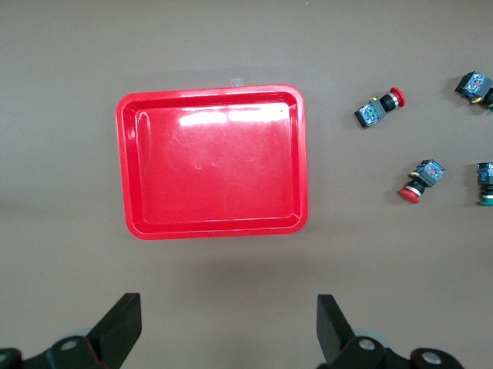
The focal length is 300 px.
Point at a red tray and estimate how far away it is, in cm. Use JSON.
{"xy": [212, 92], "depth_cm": 51.8}
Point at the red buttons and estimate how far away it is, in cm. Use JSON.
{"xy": [380, 108], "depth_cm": 51.1}
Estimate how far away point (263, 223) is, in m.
0.552
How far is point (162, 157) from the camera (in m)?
0.555
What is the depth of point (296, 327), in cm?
58.5
